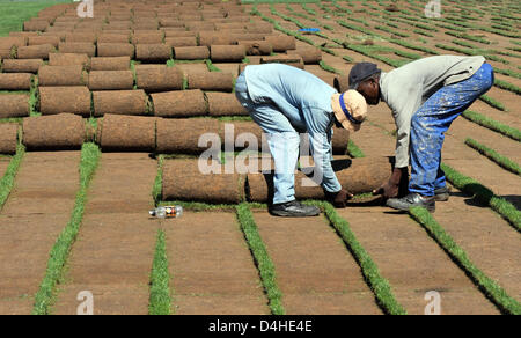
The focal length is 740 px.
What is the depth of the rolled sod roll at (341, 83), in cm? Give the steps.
Edges: (341, 75), (341, 92)
Real size ≈ 25.4 cm
Size in the image = 92 − 75 = 17 px
Depth = focal length × real size ÷ size in the image = 740 × 25.4 ÷ 17 = 1105.6 cm
